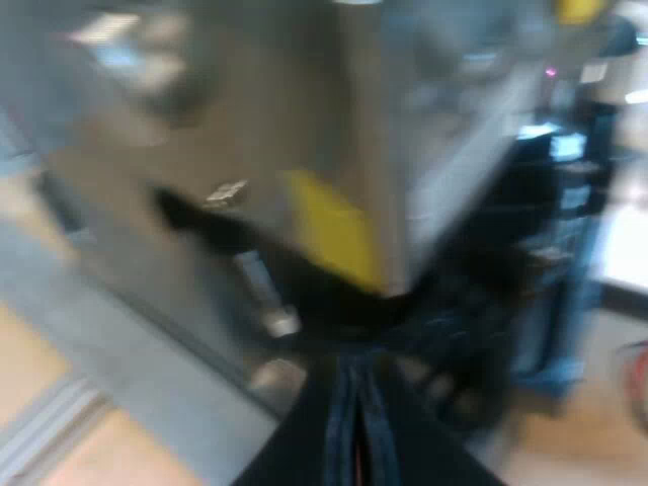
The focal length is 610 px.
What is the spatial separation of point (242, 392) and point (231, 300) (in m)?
0.071

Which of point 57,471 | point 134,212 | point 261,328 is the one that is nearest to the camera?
point 134,212

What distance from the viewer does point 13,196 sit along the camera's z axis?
485mm

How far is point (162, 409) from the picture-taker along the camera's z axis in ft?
1.168

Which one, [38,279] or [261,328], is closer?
[261,328]

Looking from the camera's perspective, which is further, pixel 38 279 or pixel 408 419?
pixel 38 279

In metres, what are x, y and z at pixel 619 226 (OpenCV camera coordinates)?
(0.217, -0.024, 0.467)

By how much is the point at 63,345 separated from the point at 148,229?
0.487ft

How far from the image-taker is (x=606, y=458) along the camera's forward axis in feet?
1.192

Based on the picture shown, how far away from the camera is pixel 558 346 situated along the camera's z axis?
0.364 m

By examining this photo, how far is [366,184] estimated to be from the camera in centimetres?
14.9

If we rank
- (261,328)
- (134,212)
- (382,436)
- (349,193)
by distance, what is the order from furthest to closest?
(261,328)
(134,212)
(349,193)
(382,436)

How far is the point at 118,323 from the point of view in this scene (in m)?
0.396

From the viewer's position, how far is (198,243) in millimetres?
272

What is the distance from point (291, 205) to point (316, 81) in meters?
0.048

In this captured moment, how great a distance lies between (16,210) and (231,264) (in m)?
0.264

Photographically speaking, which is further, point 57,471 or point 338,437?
point 57,471

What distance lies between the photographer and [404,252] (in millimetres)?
170

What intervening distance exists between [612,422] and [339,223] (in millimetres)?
288

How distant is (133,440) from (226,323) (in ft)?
0.460

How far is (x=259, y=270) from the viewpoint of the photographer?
0.312m

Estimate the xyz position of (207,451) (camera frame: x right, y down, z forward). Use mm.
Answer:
(-68, 105, 338)

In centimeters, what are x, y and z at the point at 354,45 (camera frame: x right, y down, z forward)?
(0.5, -4.3, 12.5)
